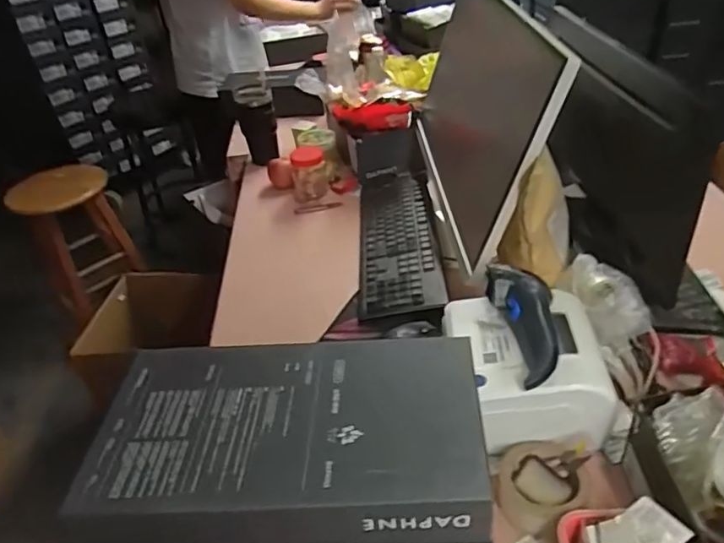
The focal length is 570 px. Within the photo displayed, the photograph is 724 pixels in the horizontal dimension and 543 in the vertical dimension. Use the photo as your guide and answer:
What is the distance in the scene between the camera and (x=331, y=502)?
0.389 meters

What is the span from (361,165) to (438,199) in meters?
0.263

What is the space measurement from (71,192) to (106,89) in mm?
672

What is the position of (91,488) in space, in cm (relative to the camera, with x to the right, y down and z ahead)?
(-18.7, 15.0, 41.4)

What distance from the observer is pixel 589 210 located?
3.054 feet

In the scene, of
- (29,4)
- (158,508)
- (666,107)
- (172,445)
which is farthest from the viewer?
(29,4)

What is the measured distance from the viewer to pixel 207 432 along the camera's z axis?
0.442 meters

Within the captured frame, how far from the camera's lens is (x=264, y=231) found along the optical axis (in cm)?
119.4

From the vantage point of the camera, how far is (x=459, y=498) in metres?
0.380

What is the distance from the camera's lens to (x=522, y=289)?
0.678 m

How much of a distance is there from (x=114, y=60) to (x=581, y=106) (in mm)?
1821

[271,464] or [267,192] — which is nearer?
[271,464]

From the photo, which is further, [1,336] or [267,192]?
[1,336]

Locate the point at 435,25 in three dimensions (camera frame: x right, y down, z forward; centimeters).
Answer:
(19.5, -64.8, 146.8)

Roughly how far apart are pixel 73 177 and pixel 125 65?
0.708 metres

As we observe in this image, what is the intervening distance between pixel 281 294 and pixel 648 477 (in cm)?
70.4

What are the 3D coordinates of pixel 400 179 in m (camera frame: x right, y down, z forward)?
(0.087, -0.204, 1.245)

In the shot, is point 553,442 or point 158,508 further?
point 553,442

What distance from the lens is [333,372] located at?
47.1 cm

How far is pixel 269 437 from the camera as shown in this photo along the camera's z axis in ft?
1.427

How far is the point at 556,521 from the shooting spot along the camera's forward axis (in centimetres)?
59.4

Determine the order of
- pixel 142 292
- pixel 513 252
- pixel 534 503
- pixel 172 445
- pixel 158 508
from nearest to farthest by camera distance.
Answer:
1. pixel 158 508
2. pixel 172 445
3. pixel 534 503
4. pixel 513 252
5. pixel 142 292

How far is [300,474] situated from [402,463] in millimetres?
72
